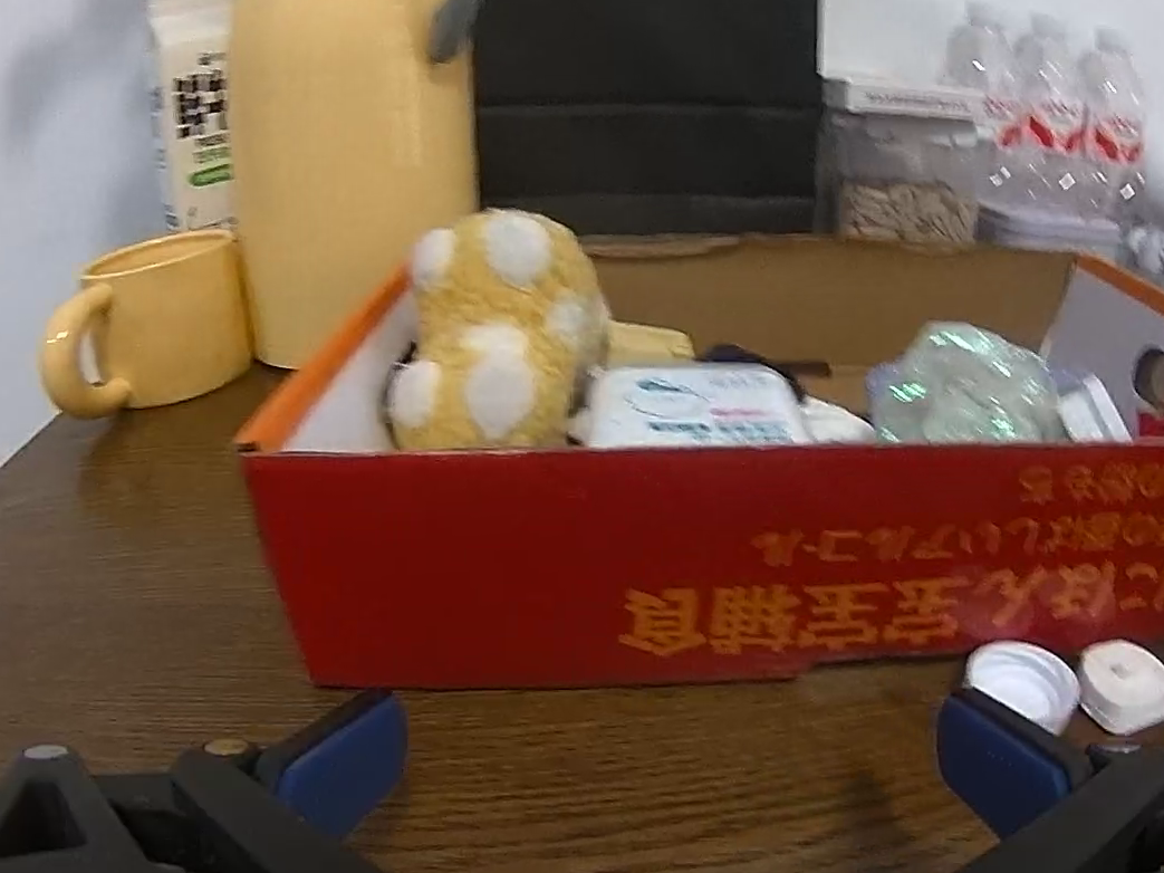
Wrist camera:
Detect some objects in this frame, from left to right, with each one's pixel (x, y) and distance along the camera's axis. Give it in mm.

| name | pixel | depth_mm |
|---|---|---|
| yellow mug | [165, 318] | 367 |
| yellow plush toy | [512, 312] | 253 |
| clear plastic bottle | [980, 55] | 580 |
| small white container | [1035, 682] | 196 |
| clear plastic bottle | [1050, 166] | 598 |
| clear plastic bottle | [1116, 104] | 584 |

